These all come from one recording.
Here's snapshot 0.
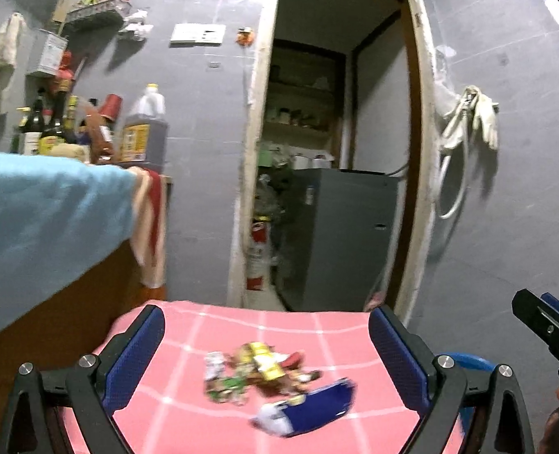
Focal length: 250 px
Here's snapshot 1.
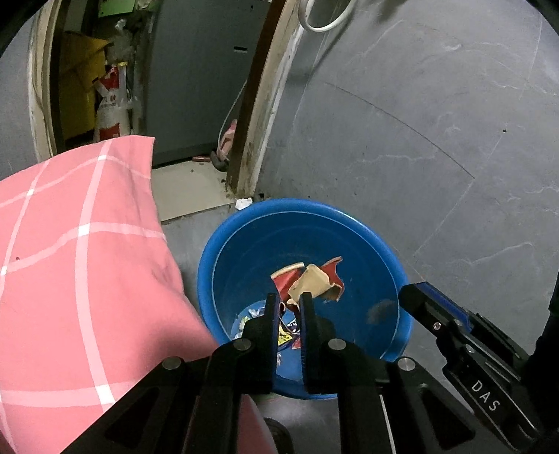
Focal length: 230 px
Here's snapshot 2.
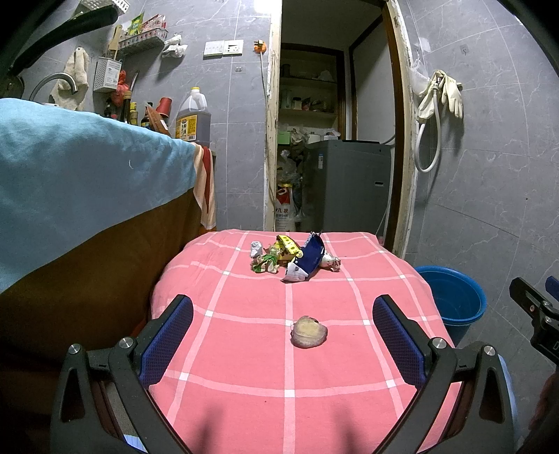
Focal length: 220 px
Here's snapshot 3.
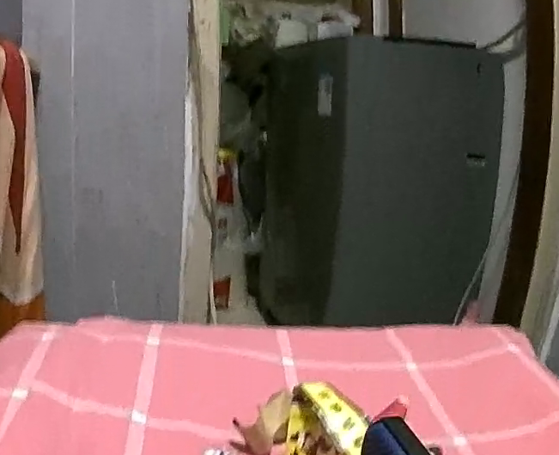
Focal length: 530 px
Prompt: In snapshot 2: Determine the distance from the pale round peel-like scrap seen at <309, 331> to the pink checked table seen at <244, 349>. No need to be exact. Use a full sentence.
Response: Taking depth into account, the pale round peel-like scrap seen at <309, 331> and the pink checked table seen at <244, 349> are 77 mm apart.

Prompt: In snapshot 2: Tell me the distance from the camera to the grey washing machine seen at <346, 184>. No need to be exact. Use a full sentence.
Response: Along the camera's viewing axis, the grey washing machine seen at <346, 184> is 1269 mm out.

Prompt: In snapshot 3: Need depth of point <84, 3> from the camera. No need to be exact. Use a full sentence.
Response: The camera is separated from point <84, 3> by 630 mm.

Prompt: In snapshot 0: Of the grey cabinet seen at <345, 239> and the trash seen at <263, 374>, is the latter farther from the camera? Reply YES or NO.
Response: NO

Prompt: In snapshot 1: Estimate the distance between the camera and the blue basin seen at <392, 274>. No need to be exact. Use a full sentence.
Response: The photo places the blue basin seen at <392, 274> at a depth of 289 mm.

